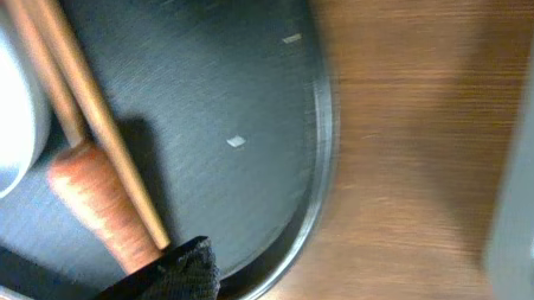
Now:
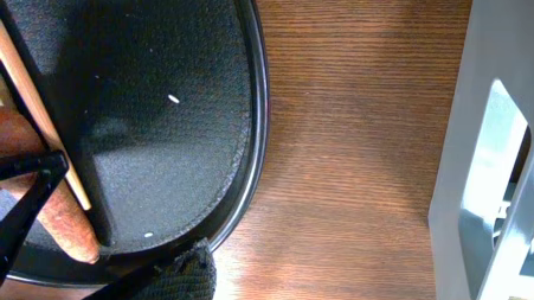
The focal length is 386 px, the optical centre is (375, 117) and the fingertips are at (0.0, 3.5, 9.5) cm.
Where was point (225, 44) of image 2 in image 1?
[289, 90]
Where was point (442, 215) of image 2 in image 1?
[506, 260]
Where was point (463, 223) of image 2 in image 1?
out of view
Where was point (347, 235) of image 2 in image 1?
[398, 277]
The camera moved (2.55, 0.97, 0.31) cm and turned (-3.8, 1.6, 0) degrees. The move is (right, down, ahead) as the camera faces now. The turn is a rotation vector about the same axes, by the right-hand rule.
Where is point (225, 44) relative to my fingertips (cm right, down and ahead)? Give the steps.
In image 1: (289, 90)
Lens distortion: small
With the camera's turn undone = (289, 90) rotated by (3.8, -1.6, 0) degrees = (277, 64)
Shift in x = 277 − 225 = 52 px
Pixels from centre = 277 − 375 = -98 px
Depth = (focal length × move right − pixels from centre × move ahead) / shift = (386 × 2.55 − (-98) × 0.31) / 52 = (984.3 − (-30.38)) / 52 = 1014.68 / 52 = 19.5 cm
Right of the camera = (x − centre x) × depth / focal length = (225 − 375) × 19.5 / 386 = -7.6 cm
Down from the camera = (y − centre y) × depth / focal length = (44 − 117) × 19.5 / 386 = -3.7 cm
From the fingertips = (right, down, depth) − fingertips = (-7.6, -3.7, 19.5) − (0.0, 3.5, 9.5) = (-7.6, -7.2, 10.0) cm
Would the fingertips close on that exact spot? no
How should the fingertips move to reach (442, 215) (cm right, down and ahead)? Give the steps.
In image 1: (506, 260)
Lens distortion: small
With the camera's turn undone = (506, 260) rotated by (3.8, -1.6, 0) degrees = (491, 230)
Shift in x = 491 − 442 = 49 px
Pixels from centre = 491 − 375 = 116 px
Depth = (focal length × move right − pixels from centre × move ahead) / shift = (386 × 2.55 − 116 × 0.31) / 49 = (984.3 − 35.96) / 49 = 948.34 / 49 = 19.4 cm
Right of the camera = (x − centre x) × depth / focal length = (442 − 375) × 19.4 / 386 = 3.4 cm
Down from the camera = (y − centre y) × depth / focal length = (215 − 117) × 19.4 / 386 = 4.9 cm
From the fingertips = (right, down, depth) − fingertips = (3.4, 4.9, 19.4) − (0.0, 3.5, 9.5) = (3.4, 1.4, 9.9) cm
Would the fingertips close on that exact spot? no
